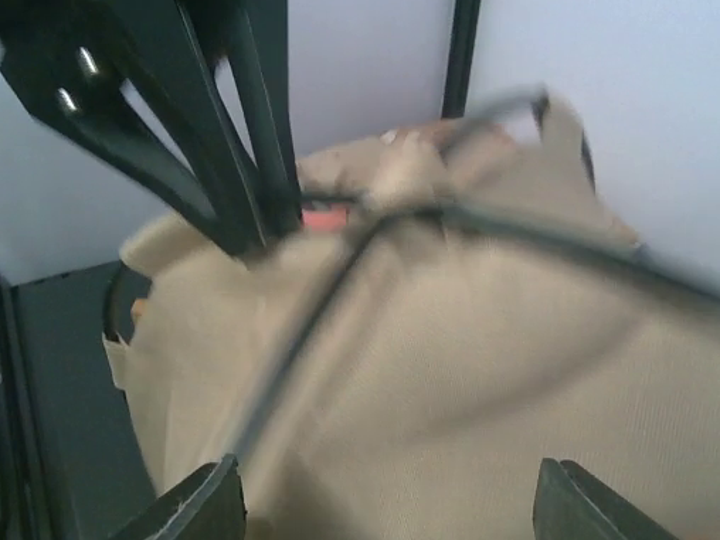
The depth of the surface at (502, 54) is 85.2 centimetres.
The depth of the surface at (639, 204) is 70.8 centimetres.
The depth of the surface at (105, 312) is 63.4 centimetres.
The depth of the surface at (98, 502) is 45.5 centimetres.
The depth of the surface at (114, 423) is 52.1 centimetres.
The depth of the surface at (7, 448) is 48.8 centimetres.
